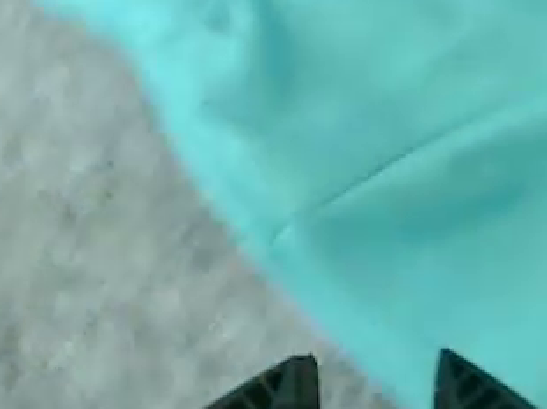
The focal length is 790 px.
* **proximity winner the spot at pixel (27, 100) vs the spot at pixel (264, 174):** the spot at pixel (264, 174)
* **proximity winner the spot at pixel (190, 225) vs the spot at pixel (509, 55):** the spot at pixel (509, 55)
* **the spot at pixel (400, 72) depth from viewpoint:** 0.168 m
* **the spot at pixel (519, 132) observed depth:** 0.162 m
* **depth at the spot at pixel (400, 188):** 0.166 m
* **true distance the spot at pixel (190, 225) to the spot at pixel (509, 55):** 0.082 m
